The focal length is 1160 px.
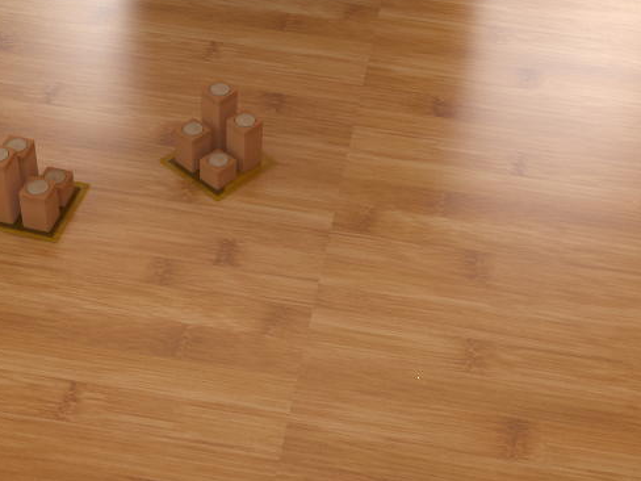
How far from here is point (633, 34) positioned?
7.60 ft

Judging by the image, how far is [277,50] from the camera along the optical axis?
7.21 ft

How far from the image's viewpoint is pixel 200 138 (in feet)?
6.22

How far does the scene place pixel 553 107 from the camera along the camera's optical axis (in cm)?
213

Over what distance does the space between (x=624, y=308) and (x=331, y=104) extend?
642 mm

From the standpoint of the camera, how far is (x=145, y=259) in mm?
1787

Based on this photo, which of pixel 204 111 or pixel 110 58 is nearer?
pixel 204 111

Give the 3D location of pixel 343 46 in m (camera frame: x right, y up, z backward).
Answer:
(0.04, 0.37, -2.22)

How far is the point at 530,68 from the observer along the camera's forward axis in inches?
86.9

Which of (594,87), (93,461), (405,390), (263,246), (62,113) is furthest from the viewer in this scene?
(594,87)

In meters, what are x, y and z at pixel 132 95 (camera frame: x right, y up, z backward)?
(-0.34, 0.26, -2.07)

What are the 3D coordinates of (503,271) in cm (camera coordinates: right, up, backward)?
(28, -5, -182)

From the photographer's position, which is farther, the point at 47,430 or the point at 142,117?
the point at 142,117

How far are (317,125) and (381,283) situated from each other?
1.27ft

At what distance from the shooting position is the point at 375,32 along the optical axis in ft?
7.43

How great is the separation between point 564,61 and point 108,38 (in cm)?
88

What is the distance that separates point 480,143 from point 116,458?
867 millimetres

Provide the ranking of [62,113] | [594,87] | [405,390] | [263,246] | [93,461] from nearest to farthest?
[93,461]
[405,390]
[263,246]
[62,113]
[594,87]

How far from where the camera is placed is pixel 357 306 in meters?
1.74

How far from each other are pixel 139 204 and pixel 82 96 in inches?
11.9

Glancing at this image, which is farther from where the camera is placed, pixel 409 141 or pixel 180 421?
pixel 409 141

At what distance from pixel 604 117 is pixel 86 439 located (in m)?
1.11

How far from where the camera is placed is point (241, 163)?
75.9 inches
